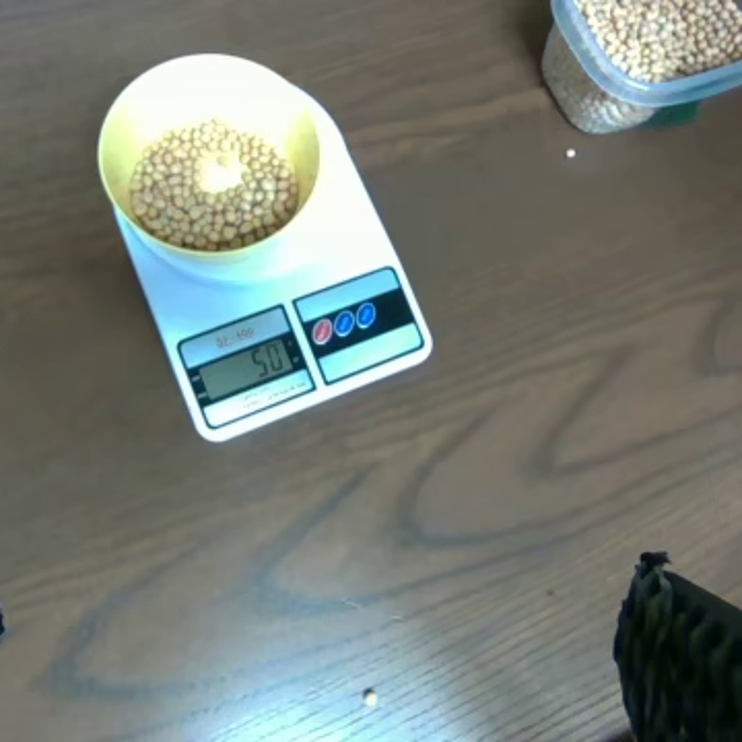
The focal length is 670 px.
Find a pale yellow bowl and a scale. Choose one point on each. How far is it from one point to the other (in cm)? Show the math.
Pale yellow bowl: at (200, 89), depth ~ 37.9 cm
Scale: at (293, 326), depth ~ 40.0 cm
Difference across the image ~ 14.3 cm
Depth difference = 40.0 - 37.9 = 2.1 cm
Straight-line distance = sqrt(difference across the image**2 + depth difference**2) = sqrt(14.3**2 + 2.1**2) = 14.5 cm
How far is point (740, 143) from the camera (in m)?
0.49
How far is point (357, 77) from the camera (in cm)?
47.2
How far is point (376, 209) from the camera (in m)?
0.45
